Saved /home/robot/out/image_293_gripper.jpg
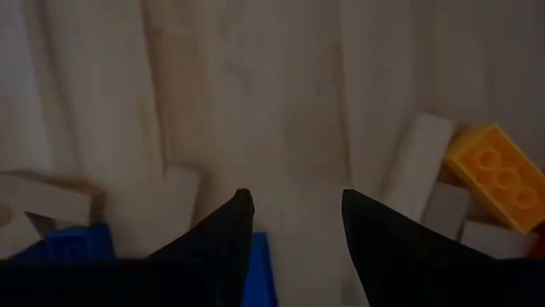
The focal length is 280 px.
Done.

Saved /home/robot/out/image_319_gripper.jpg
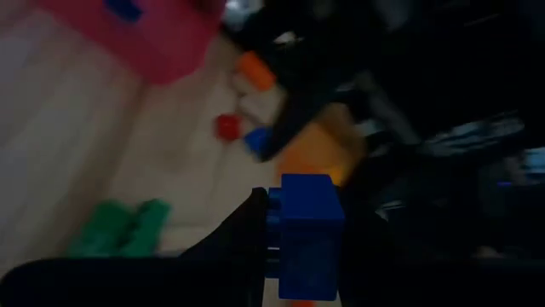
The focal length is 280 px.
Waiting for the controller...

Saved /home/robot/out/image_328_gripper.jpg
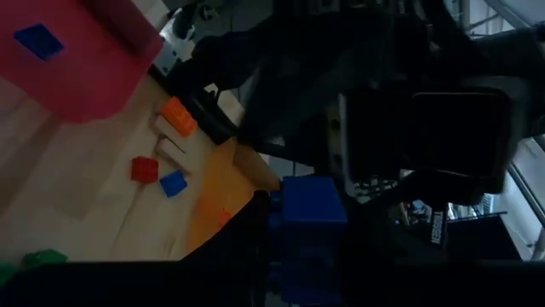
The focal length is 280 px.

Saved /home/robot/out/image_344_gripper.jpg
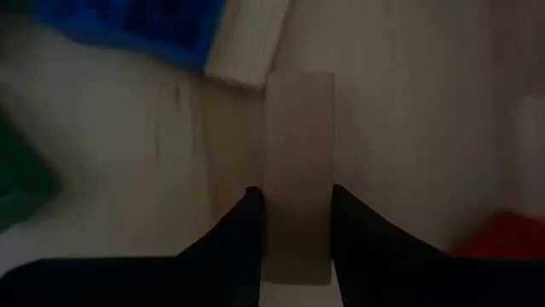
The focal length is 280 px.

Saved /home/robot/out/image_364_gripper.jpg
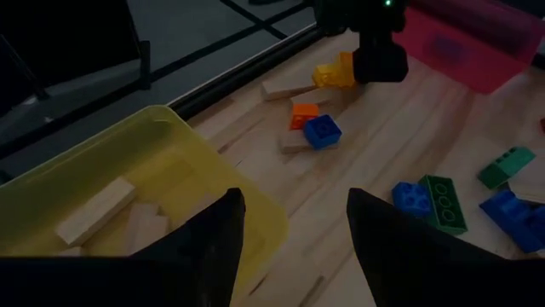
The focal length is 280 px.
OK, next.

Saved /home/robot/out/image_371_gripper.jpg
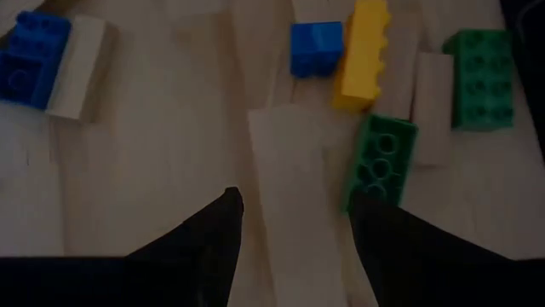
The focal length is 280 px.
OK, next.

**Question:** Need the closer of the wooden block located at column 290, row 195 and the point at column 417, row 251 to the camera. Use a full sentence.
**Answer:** Comparing the wooden block located at column 290, row 195 and the point at column 417, row 251, the smaller distance from the camera belongs to the point at column 417, row 251.

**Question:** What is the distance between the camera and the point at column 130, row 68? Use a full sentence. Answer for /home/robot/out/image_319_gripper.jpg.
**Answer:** The z-distance from the camera to the point at column 130, row 68 is 13.0 inches.

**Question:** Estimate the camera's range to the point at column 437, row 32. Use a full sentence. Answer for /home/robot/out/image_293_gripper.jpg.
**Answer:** The distance from the camera to the point at column 437, row 32 comes out to 7.2 inches.

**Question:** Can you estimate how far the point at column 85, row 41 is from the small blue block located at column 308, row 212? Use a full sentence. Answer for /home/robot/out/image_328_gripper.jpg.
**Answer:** The distance of the small blue block located at column 308, row 212 from the point at column 85, row 41 is about 17.0 inches.

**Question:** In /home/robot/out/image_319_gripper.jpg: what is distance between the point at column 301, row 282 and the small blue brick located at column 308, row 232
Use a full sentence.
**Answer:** Going straight from the point at column 301, row 282 to the small blue brick located at column 308, row 232 covers 0.7 inches.

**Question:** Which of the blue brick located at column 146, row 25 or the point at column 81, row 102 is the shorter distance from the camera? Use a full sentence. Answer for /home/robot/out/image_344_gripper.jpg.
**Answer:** Between the blue brick located at column 146, row 25 and the point at column 81, row 102, the one that comes first in depth is the blue brick located at column 146, row 25.

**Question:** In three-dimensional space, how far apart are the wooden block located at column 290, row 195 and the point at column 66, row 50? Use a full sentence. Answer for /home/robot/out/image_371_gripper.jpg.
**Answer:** The distance separating the wooden block located at column 290, row 195 and the point at column 66, row 50 is roughly 7.2 inches.

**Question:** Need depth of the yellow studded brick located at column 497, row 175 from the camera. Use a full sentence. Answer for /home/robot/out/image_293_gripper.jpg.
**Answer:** The camera depth at the yellow studded brick located at column 497, row 175 is 6.8 inches.

